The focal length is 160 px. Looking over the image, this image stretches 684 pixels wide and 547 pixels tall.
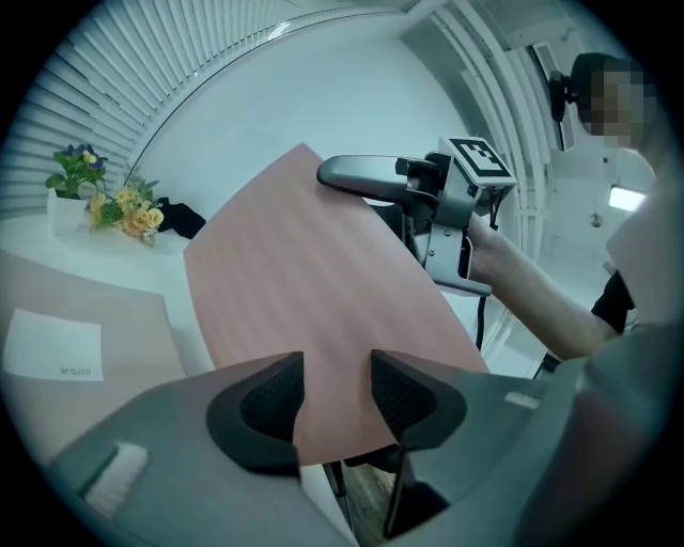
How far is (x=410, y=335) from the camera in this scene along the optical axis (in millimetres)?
103

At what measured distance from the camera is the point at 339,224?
128mm

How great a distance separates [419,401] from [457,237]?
0.117m

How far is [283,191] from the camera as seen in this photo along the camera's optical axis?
0.150 m

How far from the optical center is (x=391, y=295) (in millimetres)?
109

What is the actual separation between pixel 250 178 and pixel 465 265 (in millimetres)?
742

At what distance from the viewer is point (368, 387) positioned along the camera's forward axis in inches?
3.96

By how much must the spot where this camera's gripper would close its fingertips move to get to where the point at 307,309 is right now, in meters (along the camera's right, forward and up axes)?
(-0.036, 0.011, 0.024)

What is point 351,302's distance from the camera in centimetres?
11.4

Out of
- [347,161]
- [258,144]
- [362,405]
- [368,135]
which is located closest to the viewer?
[362,405]

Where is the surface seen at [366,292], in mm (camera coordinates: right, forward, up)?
(16, 113, -15)

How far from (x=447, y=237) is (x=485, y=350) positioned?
2.367 m

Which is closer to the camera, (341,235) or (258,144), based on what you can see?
(341,235)

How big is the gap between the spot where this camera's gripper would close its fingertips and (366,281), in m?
0.047

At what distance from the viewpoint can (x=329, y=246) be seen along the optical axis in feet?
0.414

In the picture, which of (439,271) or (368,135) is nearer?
(439,271)

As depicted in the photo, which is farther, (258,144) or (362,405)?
(258,144)

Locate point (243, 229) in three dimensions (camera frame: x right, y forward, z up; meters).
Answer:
(-0.106, 0.151, 0.045)

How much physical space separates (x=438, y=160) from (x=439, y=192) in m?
0.028

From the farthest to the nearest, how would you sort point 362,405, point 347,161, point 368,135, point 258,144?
point 368,135
point 258,144
point 347,161
point 362,405

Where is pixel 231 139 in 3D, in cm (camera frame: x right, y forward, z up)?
(-44.8, 45.8, 53.0)

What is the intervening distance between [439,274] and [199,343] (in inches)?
22.83

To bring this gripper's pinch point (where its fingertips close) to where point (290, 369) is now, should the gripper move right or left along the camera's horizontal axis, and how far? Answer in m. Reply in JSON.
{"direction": "left", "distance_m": 0.039}

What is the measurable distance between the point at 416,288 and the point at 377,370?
6.1 cm

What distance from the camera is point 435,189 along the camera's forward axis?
0.391ft

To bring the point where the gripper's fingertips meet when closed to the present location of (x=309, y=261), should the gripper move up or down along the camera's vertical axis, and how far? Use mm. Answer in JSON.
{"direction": "up", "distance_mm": 62}

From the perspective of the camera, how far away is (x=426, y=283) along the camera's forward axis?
0.105m
